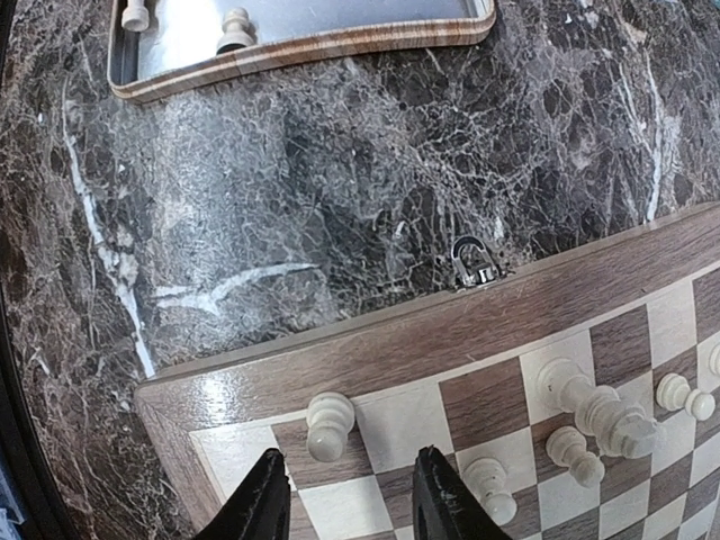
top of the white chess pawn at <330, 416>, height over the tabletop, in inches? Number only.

1.8

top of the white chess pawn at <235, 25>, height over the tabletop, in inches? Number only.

0.8

